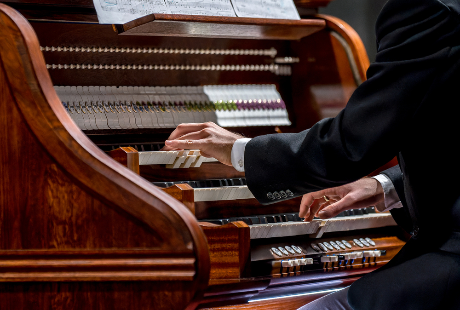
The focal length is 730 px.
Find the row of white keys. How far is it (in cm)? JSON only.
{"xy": [322, 225], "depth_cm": 160.5}
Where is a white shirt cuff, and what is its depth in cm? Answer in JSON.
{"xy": [388, 193], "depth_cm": 152.5}
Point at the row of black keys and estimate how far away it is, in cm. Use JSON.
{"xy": [283, 217], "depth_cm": 158.4}
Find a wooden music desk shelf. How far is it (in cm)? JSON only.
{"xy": [221, 26], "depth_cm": 163.0}
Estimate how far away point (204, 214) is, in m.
1.555
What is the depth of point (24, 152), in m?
1.101
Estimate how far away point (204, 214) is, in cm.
155.5
